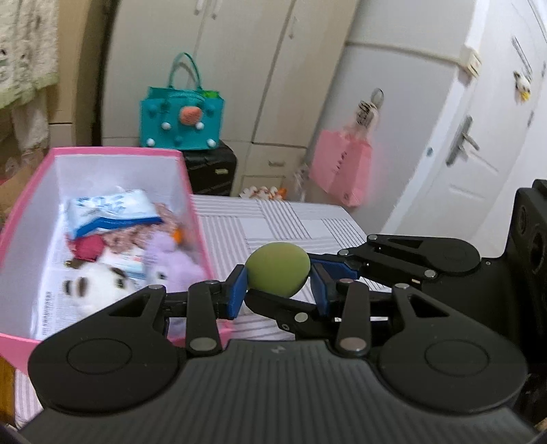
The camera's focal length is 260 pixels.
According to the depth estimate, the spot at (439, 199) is 0.96 metres from the camera.
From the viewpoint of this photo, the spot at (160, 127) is 0.79 metres away.
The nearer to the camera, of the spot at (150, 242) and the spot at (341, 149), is the spot at (150, 242).
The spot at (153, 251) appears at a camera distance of 0.24 metres.
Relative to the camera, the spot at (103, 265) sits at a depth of 0.20 metres.
